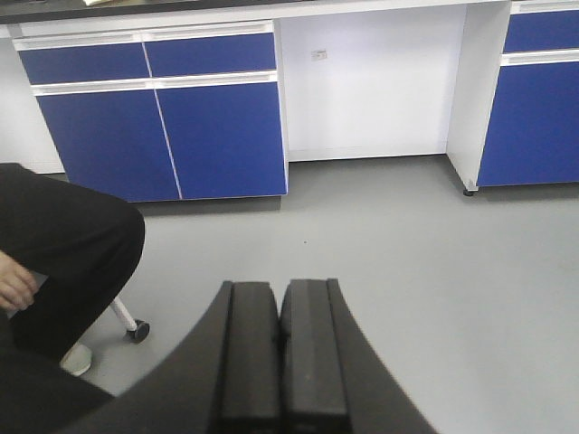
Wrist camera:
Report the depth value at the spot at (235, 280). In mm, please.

approx. 1369 mm

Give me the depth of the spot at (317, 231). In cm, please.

approx. 153.7 cm

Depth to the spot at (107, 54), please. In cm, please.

approx. 133.0 cm

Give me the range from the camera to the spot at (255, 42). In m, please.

approx. 1.290 m

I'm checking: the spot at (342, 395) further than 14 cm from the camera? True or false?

false

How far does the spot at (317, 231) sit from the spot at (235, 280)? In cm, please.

approx. 34.5 cm

